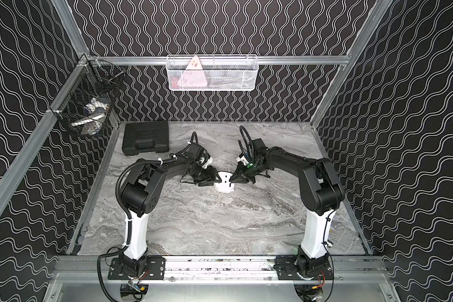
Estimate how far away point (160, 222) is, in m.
0.87
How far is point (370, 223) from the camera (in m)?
0.83
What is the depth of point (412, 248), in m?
0.66
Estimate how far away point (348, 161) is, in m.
0.97
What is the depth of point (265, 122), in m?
1.26
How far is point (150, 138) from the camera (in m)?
1.08
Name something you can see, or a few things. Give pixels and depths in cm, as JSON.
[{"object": "white square alarm clock", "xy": [225, 186], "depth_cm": 93.9}, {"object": "silver items in black basket", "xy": [94, 112], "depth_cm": 87.1}, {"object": "black plastic tool case", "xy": [144, 136], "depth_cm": 109.4}, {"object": "aluminium base rail", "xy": [222, 263], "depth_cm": 77.5}, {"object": "pink triangular card", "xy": [194, 75], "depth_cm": 88.1}]
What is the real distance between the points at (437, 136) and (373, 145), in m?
0.23
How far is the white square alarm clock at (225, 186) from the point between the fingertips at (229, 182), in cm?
2.8
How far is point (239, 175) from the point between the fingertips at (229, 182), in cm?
10.2
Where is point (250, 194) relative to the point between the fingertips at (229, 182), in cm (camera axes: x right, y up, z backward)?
9.1, -5.7, 0.5
